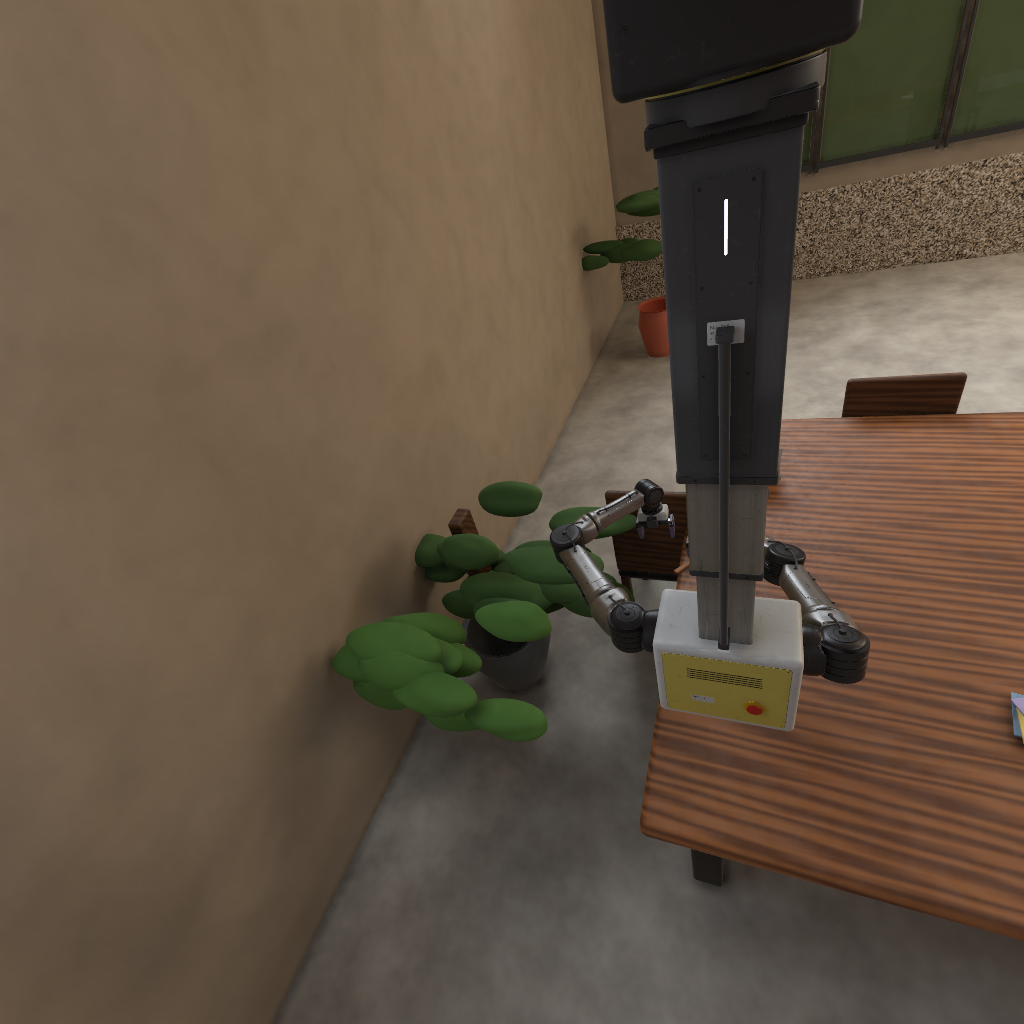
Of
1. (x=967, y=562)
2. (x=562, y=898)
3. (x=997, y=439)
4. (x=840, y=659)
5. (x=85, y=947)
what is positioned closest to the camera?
(x=840, y=659)

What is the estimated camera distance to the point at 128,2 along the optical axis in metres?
1.351

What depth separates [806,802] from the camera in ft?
4.383

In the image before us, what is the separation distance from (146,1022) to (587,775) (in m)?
1.599

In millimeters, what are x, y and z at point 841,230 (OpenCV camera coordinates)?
(3323, -2839, 5354)

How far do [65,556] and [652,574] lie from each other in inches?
82.30

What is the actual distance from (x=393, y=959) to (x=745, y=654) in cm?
184.2

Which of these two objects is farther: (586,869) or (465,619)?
(465,619)

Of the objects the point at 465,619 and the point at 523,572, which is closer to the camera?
the point at 523,572

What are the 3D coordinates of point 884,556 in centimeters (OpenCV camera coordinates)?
(129.1, 15.4, 184.0)

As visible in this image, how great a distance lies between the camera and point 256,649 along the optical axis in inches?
69.93

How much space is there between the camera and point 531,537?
11.744ft

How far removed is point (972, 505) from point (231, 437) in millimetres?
2561

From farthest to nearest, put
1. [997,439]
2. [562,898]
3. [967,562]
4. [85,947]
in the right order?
[997,439] > [562,898] > [967,562] > [85,947]

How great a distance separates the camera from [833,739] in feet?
4.700

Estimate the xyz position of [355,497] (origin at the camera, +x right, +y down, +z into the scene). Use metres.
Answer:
(-0.648, -0.060, 2.197)

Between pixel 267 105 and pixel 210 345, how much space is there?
855 millimetres

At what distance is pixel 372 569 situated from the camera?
231.4 centimetres

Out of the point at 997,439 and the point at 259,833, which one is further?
the point at 997,439

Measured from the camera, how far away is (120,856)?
1.406 meters

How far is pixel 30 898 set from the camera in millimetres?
1229

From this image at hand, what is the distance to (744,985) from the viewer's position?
168.1 centimetres

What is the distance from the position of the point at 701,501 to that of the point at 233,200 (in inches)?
66.21
